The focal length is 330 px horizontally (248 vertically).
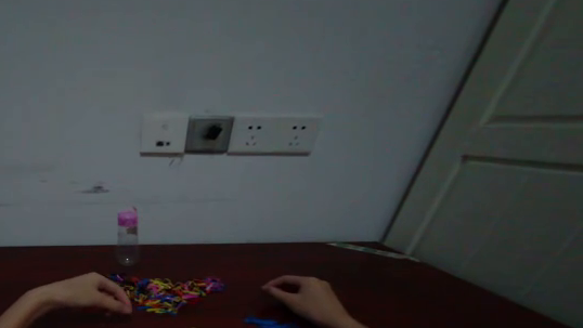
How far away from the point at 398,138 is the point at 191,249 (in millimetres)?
494

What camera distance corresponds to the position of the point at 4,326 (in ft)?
0.67

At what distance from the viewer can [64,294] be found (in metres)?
0.28

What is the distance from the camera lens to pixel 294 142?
2.567ft

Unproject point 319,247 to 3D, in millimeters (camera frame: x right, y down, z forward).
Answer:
(76, 244, 860)

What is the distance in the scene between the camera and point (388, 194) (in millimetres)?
917

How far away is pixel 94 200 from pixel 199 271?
0.34m

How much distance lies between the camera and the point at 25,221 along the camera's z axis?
549 millimetres

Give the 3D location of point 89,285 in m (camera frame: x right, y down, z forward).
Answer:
(-0.205, 0.170, 0.316)

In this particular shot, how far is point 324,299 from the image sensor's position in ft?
1.47

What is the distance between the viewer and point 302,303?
1.464 ft

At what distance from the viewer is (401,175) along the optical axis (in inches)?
35.78

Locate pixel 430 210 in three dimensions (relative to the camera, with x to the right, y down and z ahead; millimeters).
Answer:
(258, 137, 881)

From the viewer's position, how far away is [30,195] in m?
0.56
